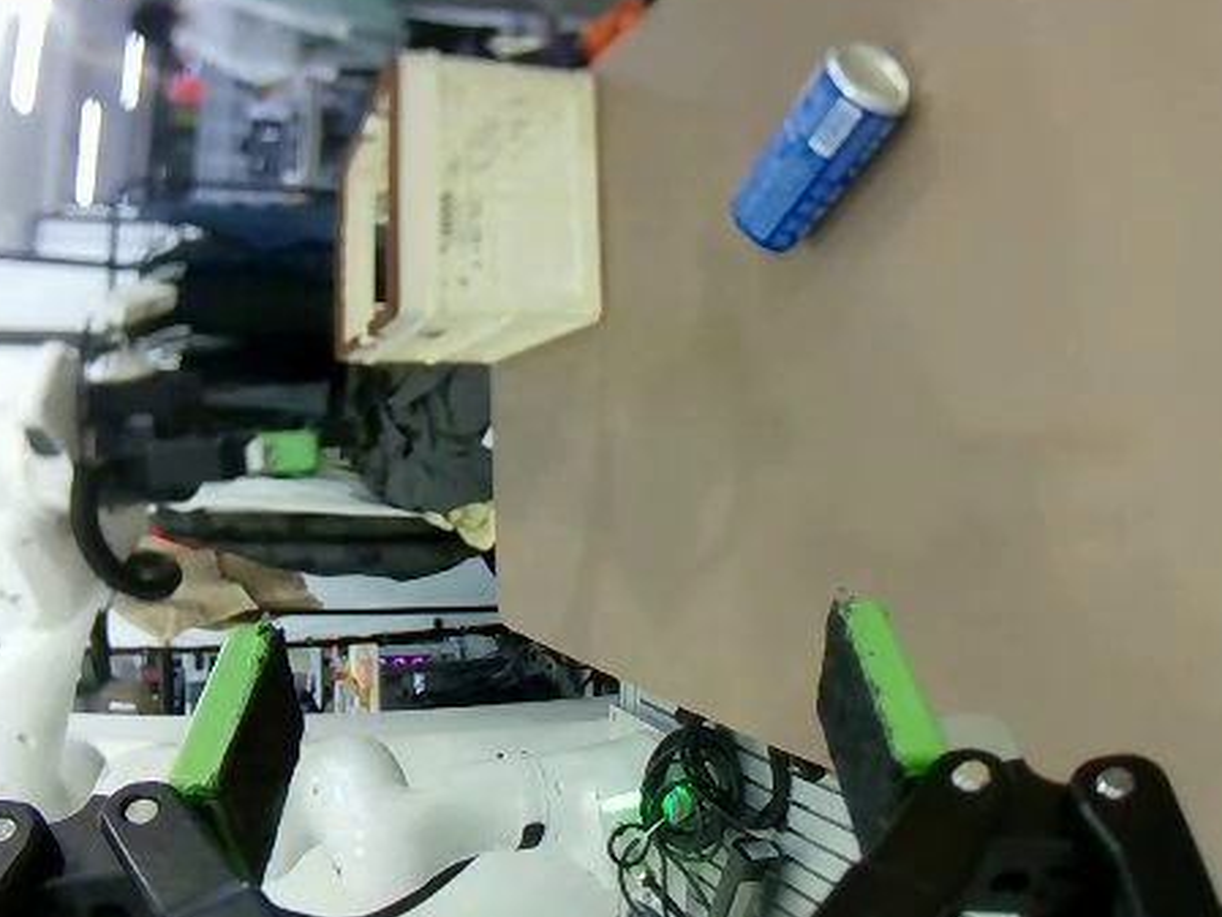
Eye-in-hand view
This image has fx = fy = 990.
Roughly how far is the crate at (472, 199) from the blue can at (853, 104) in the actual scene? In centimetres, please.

That's roughly 45.7 cm.

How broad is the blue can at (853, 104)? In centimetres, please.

I'd say 5.0 cm.

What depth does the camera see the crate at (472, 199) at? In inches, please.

About 34.9 in from the camera.

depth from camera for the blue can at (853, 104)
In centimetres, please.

Approximately 48.7 cm.

